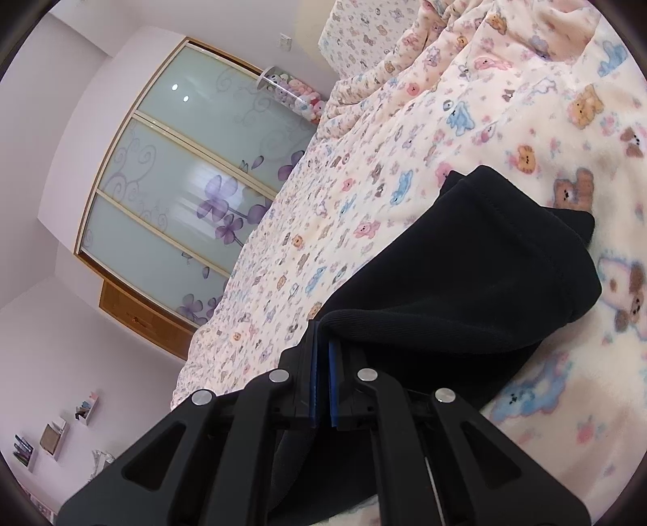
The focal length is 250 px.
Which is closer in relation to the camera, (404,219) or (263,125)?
(404,219)

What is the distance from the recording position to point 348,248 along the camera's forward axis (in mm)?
313

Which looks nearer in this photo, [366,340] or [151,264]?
[366,340]

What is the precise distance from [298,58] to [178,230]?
5.792 ft

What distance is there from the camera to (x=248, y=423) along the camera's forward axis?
5.7 cm

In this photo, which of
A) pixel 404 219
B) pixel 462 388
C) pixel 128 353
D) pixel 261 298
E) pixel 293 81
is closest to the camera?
pixel 462 388

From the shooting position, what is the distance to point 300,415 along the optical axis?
67 millimetres

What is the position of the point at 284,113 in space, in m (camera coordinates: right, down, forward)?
(-0.348, -1.316, 1.889)

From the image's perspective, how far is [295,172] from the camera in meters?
1.029

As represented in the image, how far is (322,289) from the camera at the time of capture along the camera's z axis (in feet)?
1.045

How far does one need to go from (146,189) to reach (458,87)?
2469 millimetres

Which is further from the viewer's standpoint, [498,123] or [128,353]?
[128,353]

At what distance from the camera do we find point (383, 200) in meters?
0.290

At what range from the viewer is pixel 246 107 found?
5.911ft

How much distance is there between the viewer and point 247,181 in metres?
2.030

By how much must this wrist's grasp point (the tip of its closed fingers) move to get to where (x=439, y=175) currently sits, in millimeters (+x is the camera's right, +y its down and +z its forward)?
(108, -119, 79)

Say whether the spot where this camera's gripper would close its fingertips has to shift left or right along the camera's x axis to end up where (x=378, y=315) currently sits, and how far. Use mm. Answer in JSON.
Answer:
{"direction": "right", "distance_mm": 22}

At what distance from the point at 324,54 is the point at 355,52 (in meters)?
0.247

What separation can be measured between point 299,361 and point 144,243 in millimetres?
2571

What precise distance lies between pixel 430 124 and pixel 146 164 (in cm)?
243.4

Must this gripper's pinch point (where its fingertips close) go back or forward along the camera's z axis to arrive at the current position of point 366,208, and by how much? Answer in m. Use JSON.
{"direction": "forward", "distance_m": 0.192}

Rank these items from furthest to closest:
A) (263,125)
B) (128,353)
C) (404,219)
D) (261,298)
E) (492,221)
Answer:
(128,353), (263,125), (261,298), (404,219), (492,221)

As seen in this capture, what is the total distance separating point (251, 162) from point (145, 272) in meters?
1.533

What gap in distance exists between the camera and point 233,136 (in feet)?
6.135

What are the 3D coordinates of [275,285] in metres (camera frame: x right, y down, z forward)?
(-0.096, 0.045, 0.494)

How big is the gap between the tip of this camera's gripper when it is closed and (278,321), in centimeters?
28.4

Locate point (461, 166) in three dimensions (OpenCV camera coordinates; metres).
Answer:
(0.121, -0.085, 0.183)
